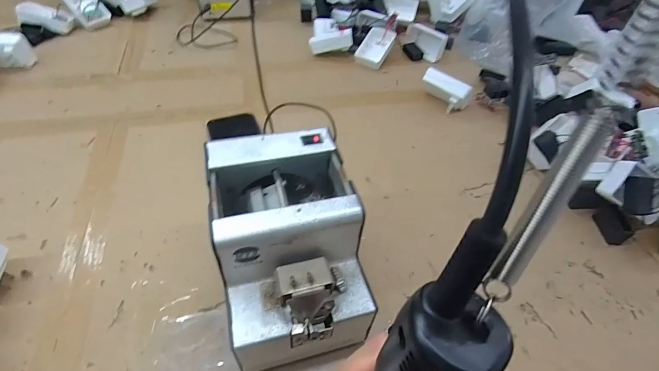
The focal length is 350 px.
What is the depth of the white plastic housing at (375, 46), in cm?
74.2
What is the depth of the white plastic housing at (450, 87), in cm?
64.5
